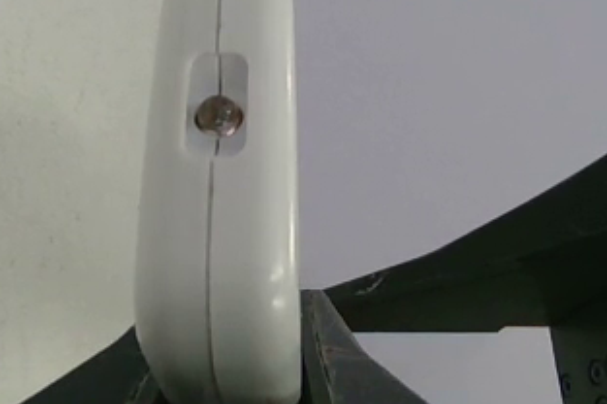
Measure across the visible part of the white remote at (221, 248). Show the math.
Physical span ≈ 1.8 cm
Edges: (137, 250), (298, 247)
Span in the image = √((298 − 137)² + (250 − 247)²) = 161 px
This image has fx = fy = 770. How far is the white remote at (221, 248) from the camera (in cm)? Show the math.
Depth = focal length × physical span ÷ span in the image = 770 × 1.8 ÷ 161 = 8.6 cm
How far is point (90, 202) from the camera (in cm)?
47.3
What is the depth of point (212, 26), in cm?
9.2
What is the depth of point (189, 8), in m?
0.09
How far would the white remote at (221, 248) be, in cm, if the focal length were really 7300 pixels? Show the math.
Depth = focal length × physical span ÷ span in the image = 7300 × 1.8 ÷ 161 = 81.6 cm
